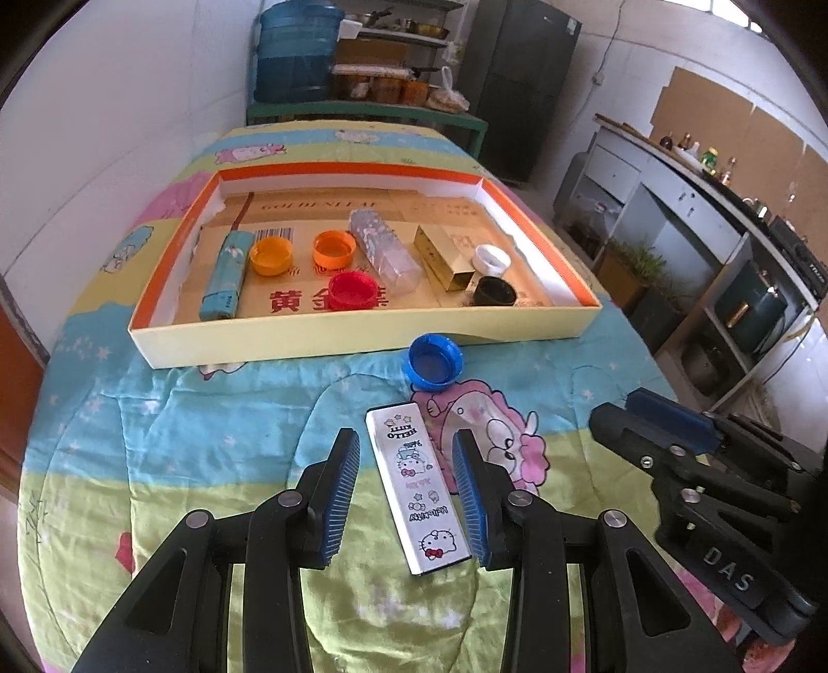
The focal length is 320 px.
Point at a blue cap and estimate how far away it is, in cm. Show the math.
Location: (432, 365)
Endpoints: (409, 348), (457, 378)
Size in pixels = √((457 - 409)² + (378 - 348)²) = 57 px
Actual size ≈ 3.0 cm
Depth = focal length · actual size / size in pixels = 320 · 3.0 / 57 = 16.8 cm
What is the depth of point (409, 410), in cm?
14.8
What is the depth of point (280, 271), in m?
0.197
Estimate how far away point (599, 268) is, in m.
1.199
